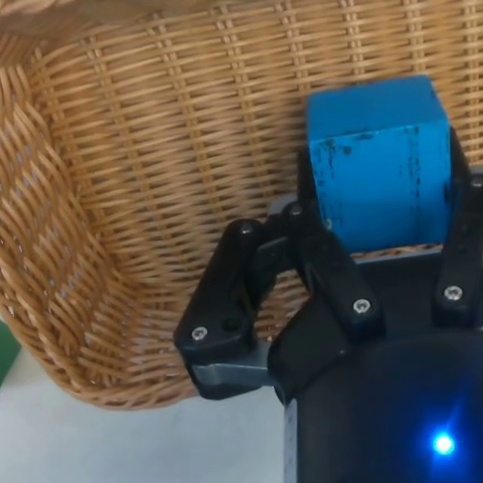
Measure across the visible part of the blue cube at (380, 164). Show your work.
True size ≈ 4.3 cm
Edge pixels: (313, 173), (449, 156)
Size in the image = √((449 - 313)² + (173 - 156)²) = 137 px
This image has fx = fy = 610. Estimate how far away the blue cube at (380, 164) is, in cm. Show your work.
Distance from the camera = focal length × true size / size in the image = 610 × 4.3 / 137 = 19.1 cm
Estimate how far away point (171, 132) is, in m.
0.276
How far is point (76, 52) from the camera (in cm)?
25.7
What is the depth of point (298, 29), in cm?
26.0
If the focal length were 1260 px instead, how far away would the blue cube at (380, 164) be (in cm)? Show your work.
Distance from the camera = focal length × true size / size in the image = 1260 × 4.3 / 137 = 39.5 cm
